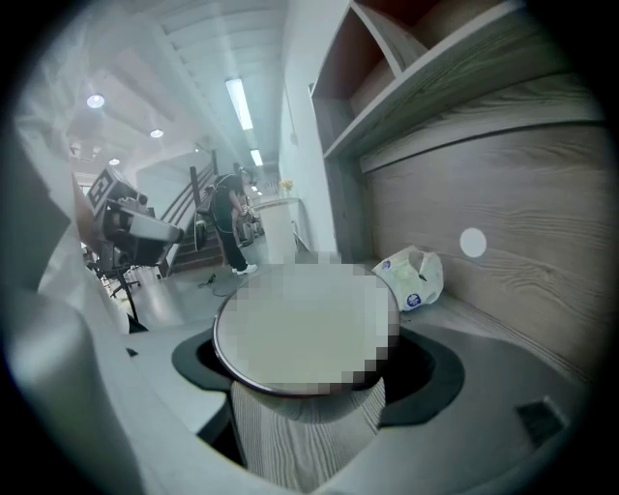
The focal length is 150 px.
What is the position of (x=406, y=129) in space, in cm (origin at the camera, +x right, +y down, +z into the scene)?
(19.9, -23.6, 21.7)

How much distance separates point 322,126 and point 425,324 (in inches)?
21.60

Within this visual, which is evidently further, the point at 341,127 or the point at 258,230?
the point at 258,230

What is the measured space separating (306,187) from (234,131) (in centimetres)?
260.4

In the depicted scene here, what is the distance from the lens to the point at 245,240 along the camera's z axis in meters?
3.56

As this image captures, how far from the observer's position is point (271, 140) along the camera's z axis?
2.92m

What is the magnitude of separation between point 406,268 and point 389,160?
0.27 m

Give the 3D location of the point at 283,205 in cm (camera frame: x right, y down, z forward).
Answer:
(-24.1, -37.9, 136.3)

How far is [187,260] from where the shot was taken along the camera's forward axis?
2426mm

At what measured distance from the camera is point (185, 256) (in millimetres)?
2471

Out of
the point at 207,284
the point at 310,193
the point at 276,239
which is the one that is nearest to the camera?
the point at 310,193

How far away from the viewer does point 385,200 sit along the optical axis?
374 mm

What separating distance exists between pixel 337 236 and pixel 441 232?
0.931 feet

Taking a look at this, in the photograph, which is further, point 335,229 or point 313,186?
point 313,186

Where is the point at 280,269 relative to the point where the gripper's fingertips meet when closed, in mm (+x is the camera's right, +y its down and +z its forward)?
(-13, -36, -6)

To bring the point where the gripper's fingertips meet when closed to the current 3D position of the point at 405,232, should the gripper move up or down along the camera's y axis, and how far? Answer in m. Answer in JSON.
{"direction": "up", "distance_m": 0.084}

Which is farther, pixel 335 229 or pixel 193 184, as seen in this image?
pixel 193 184

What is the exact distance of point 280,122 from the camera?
192.7cm

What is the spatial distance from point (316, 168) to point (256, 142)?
3.02 metres

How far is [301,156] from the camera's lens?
48.84 inches

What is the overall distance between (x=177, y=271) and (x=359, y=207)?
3.42 meters

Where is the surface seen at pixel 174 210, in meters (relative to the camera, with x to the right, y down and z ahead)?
(-3.065, -0.790, 2.587)

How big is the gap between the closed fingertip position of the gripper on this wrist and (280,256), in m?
1.41

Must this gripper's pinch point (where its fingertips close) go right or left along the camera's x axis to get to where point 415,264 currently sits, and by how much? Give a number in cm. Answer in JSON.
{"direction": "right", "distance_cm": 19.8}

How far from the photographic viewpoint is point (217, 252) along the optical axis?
245.3 cm

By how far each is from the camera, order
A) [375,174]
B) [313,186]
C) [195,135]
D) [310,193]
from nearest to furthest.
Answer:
[375,174]
[313,186]
[310,193]
[195,135]

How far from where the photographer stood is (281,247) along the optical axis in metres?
1.46
